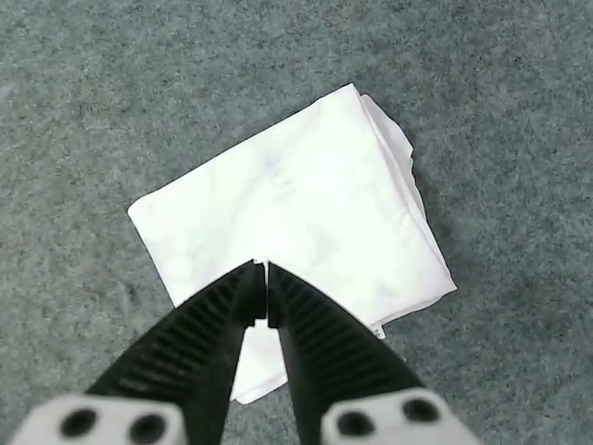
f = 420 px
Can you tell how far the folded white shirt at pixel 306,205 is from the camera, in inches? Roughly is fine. Estimated at 10 inches.
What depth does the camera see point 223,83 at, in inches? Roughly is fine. Roughly 11 inches from the viewpoint.
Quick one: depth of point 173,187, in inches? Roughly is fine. About 10 inches from the camera.
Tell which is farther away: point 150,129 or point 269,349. Point 150,129 is further.
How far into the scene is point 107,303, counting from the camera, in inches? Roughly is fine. 11 inches or so.
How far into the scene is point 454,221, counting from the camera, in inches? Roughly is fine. Estimated at 11 inches.
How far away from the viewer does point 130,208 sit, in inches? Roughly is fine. Maybe 11 inches.
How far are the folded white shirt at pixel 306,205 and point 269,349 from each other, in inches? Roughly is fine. About 3 inches, straight-line.
